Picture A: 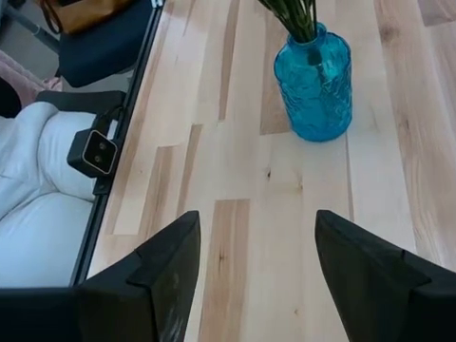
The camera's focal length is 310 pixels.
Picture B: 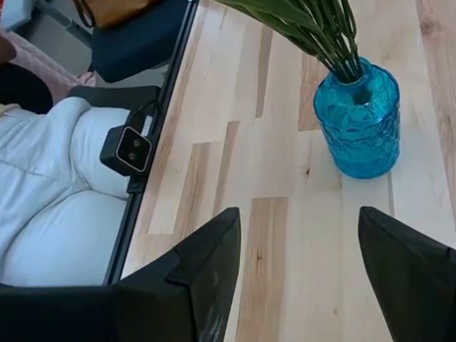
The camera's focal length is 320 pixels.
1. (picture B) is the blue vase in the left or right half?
right
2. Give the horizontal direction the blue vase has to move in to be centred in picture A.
left
